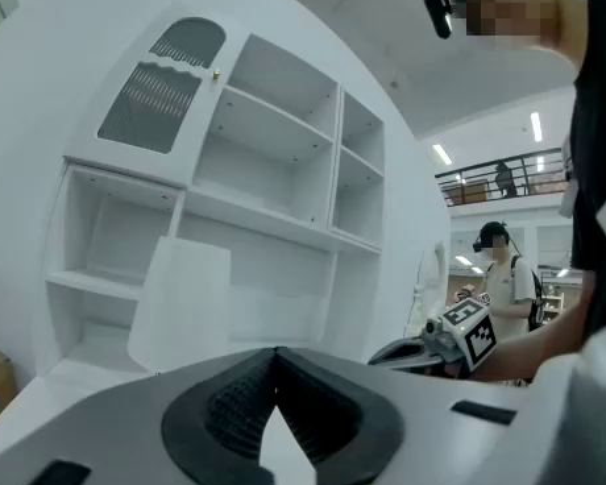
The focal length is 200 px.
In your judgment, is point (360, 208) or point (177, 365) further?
point (360, 208)

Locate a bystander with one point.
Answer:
(503,286)

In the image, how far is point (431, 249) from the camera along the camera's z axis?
172.5 cm

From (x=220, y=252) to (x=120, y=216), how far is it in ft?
1.606

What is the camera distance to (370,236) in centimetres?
80.0

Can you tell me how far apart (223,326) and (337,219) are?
2.539ft

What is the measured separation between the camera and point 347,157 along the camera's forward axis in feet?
2.357

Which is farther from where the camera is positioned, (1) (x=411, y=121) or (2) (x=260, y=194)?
(1) (x=411, y=121)

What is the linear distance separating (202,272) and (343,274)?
0.725 m

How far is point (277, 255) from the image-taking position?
78.4 centimetres

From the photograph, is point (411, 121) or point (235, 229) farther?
point (411, 121)

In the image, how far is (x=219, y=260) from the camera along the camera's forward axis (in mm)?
255

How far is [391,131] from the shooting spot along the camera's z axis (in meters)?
1.400

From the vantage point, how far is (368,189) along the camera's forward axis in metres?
0.857

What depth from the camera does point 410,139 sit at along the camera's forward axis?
5.315 ft

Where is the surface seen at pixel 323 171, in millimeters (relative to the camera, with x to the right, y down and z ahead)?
(71, -238, 661)

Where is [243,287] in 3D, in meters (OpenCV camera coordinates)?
(-0.219, 0.167, 0.693)

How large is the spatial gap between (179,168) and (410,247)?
59.79 inches
